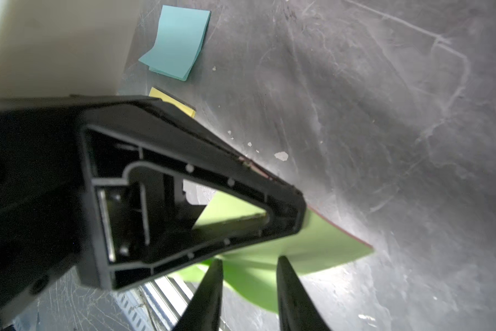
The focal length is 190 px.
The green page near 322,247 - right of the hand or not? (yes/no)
Yes.
